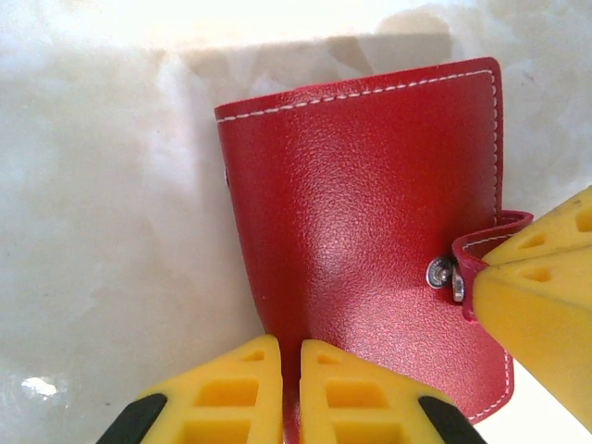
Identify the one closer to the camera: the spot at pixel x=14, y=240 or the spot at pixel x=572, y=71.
The spot at pixel x=14, y=240
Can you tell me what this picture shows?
Yellow gripper fingers surround a red leather-look case with white stitching and an open snap strap, lying on a pale marbled surface.
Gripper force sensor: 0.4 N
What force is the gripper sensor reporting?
The gripper force sensor reports 0.4 N.
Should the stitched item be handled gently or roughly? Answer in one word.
Gently
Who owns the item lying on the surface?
Can't tell from the photo.
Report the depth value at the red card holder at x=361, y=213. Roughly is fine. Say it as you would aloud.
Eighty-two millimetres
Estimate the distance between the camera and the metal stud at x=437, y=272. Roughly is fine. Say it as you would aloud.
Ninety-two millimetres
